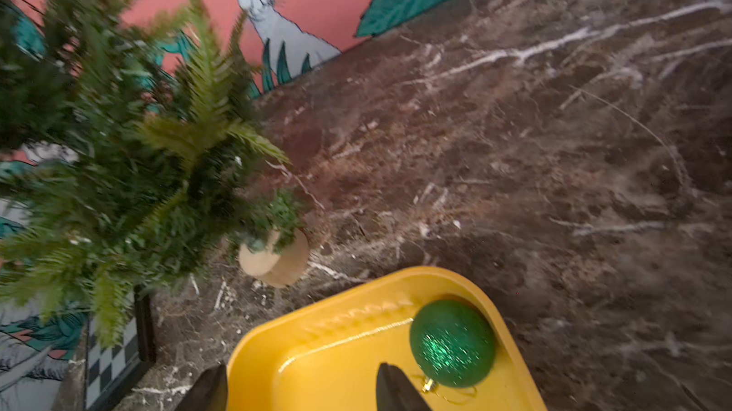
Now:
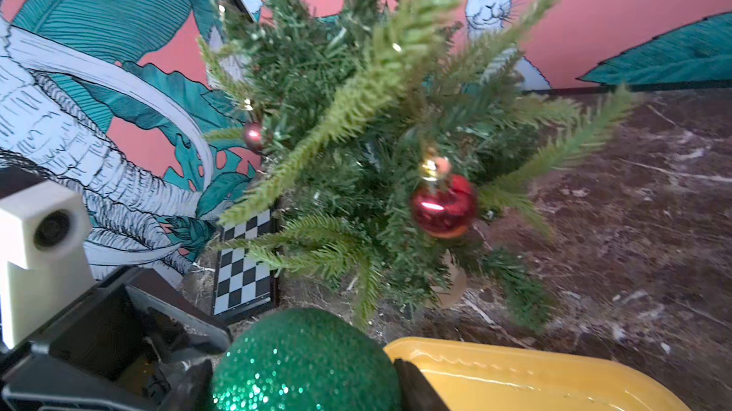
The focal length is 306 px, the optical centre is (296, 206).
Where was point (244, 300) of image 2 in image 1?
[114, 375]
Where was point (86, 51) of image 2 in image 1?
out of view
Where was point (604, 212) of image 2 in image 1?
[392, 132]
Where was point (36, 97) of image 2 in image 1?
out of view
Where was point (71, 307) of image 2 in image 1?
out of view
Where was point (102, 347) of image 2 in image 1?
out of view
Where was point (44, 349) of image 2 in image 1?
out of view
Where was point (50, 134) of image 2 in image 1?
out of view
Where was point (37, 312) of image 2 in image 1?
out of view
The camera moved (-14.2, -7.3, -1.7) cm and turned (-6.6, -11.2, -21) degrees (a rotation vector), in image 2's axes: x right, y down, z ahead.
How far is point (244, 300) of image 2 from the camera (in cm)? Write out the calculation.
Match in image 1: (114, 375)
Lens distortion: small, but non-square pixels can throw off triangulation
Depth by eye ≈ 54.8 cm
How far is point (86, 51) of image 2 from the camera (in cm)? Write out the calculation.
Match in image 1: out of view, so can't triangulate
Depth by eye ≈ 57.1 cm
